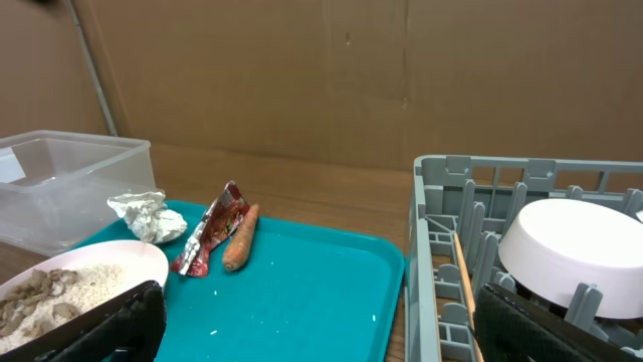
**Question:** Which is closer to the end-of-arm tool, the dish rack @ [465, 205] or the teal tray @ [302, 308]? Answer in a sentence.
**Answer:** When the dish rack @ [465, 205] and the teal tray @ [302, 308] are compared by distance to the fingertips, the closer is the teal tray.

